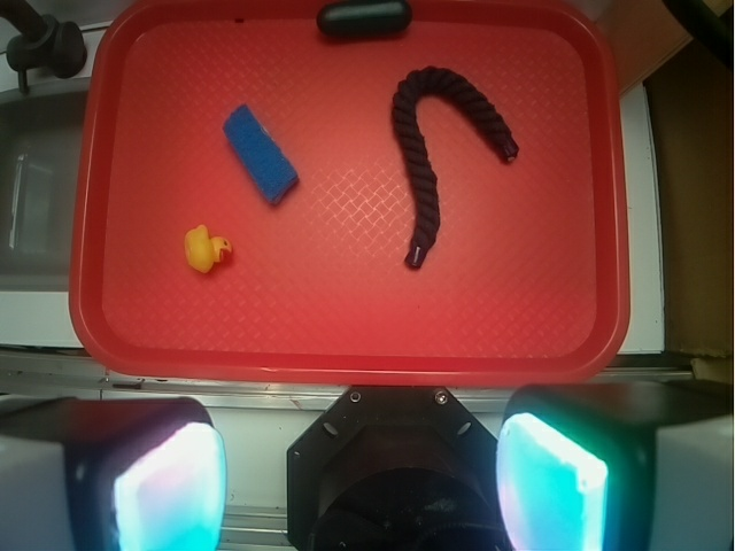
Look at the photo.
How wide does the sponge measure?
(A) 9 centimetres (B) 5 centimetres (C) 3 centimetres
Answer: (C) 3 centimetres
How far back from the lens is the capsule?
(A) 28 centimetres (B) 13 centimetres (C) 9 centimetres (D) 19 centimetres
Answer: (A) 28 centimetres
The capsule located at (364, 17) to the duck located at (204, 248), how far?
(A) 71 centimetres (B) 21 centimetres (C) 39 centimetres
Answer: (B) 21 centimetres
